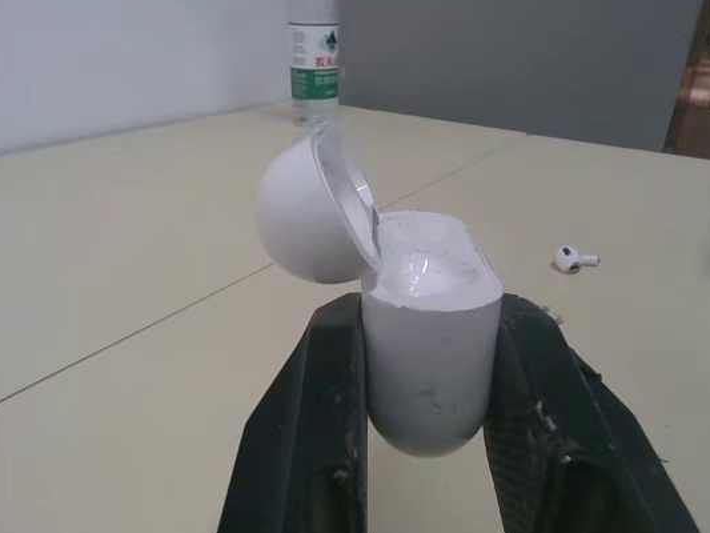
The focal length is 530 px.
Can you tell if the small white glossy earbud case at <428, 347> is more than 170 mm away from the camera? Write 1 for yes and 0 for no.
0

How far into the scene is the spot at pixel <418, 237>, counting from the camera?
About 8.0 cm.

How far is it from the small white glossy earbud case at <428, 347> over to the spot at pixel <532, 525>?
2.5 cm or so.

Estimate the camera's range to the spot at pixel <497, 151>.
About 57.7 cm from the camera.

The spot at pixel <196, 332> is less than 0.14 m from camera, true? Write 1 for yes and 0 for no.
0

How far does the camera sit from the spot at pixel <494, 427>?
I'd estimate 7.6 cm.

